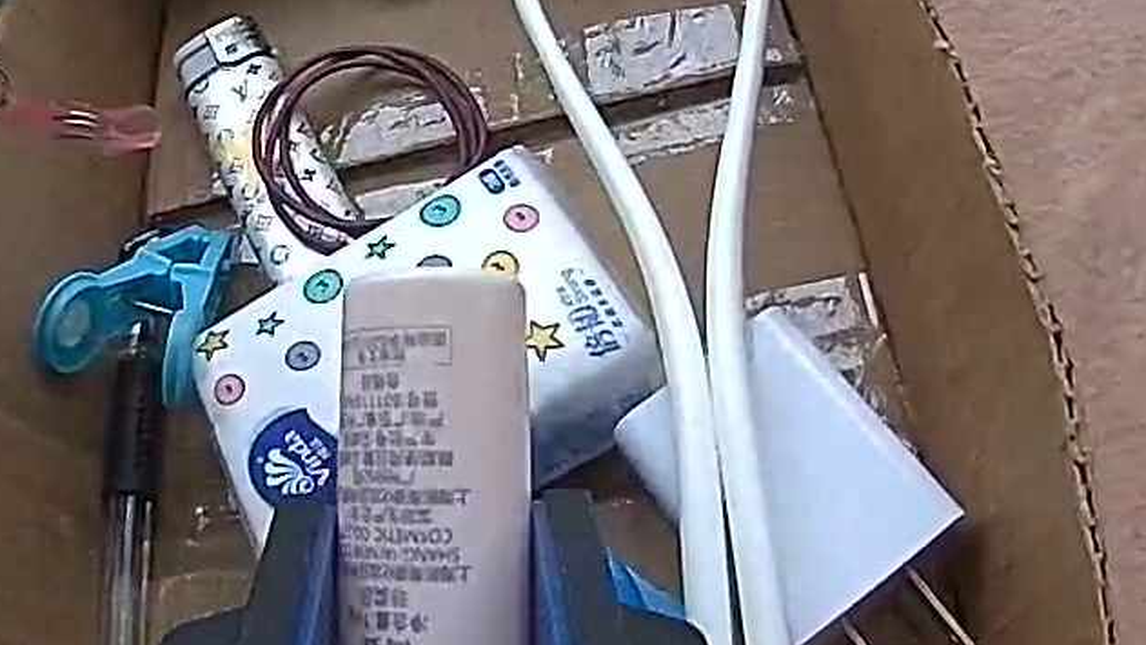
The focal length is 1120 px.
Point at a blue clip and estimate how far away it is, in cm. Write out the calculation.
Location: (117, 297)
Edges: (64, 276), (212, 319)
Apparent size = √((212 - 64)² + (319 - 276)²) = 154 px
Physical size ≈ 3.0 cm
Distance = focal length × physical size / apparent size = 1120 × 3.0 / 154 = 21.8 cm
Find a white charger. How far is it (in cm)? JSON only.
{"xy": [807, 469], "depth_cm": 15.1}
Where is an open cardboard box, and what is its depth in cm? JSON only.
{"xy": [1007, 251], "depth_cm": 13.2}
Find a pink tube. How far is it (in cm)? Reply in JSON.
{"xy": [434, 524], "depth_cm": 10.8}
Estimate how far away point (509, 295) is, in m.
0.118
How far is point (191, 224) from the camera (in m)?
0.250
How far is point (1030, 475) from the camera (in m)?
0.129
